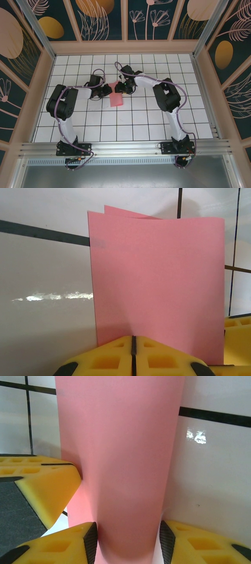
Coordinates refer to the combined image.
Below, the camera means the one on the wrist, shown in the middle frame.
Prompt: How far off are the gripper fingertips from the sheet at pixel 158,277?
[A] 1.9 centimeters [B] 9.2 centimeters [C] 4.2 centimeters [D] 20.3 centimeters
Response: [C]

